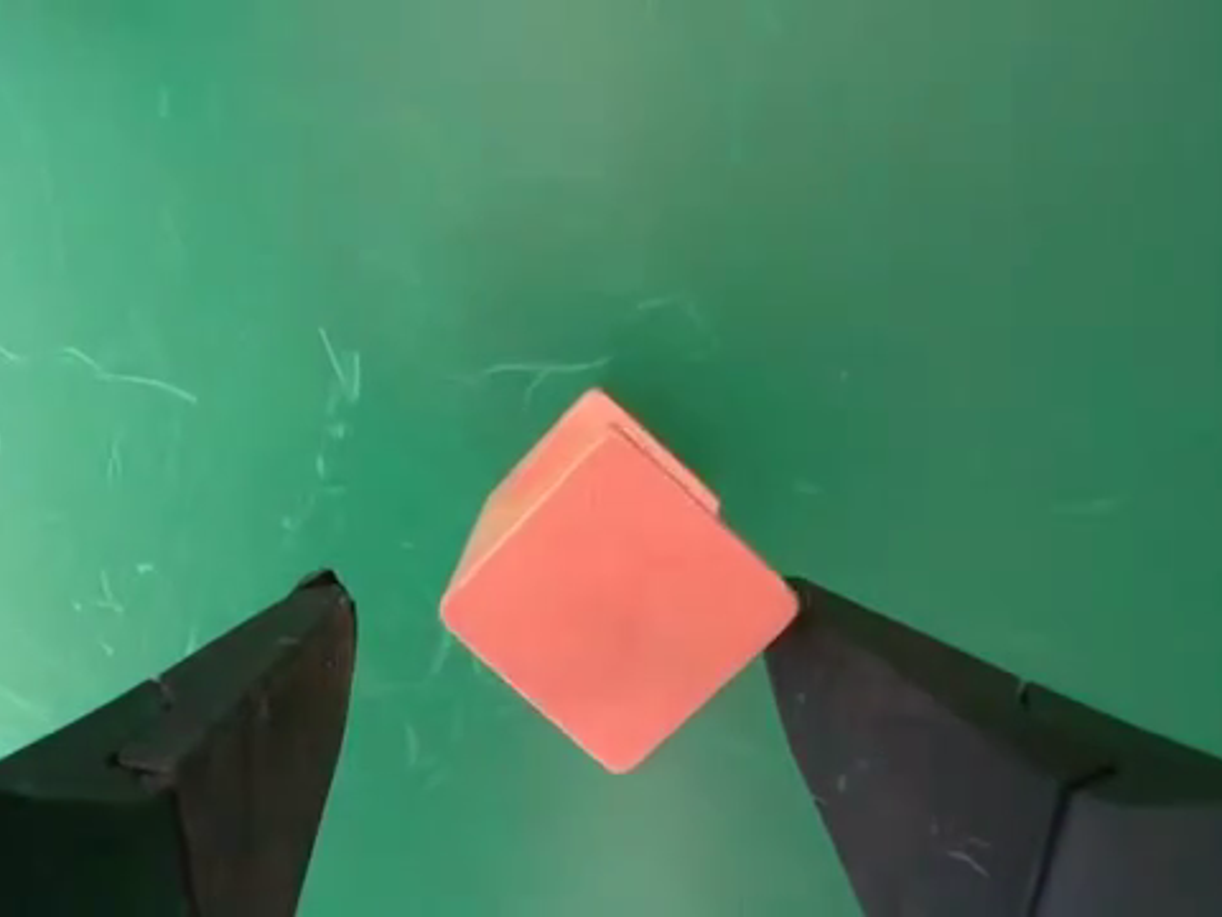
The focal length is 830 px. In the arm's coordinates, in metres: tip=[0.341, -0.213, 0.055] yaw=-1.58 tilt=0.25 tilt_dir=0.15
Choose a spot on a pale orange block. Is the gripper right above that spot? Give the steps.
Pale orange block: pixel (614, 612)
Where the gripper would land: (566, 611)
Gap right in the picture: about 0.005 m
Gap up in the picture: about 0.003 m
Picture right, in the arm's axes = (cos(yaw), sin(yaw)) = (cos(-1.58), sin(-1.58)) = (-0.009, -1.000)
Picture up, in the arm's axes = (-sin(yaw), cos(yaw)) = (1.000, -0.009)
Move = gap right * picture right + gap up * picture up = 0.005 * (-0.009, -1.000) + 0.003 * (1.000, -0.009) = (0.003, -0.005) m
New position = tip + move = (0.341, -0.213) + (0.003, -0.005) = (0.344, -0.218) m
Length of the move = sqrt(0.003^2 + (-0.005)^2) = 0.006 m
Lined up (within 0.02 m)? 0.006 < 0.02, so yes
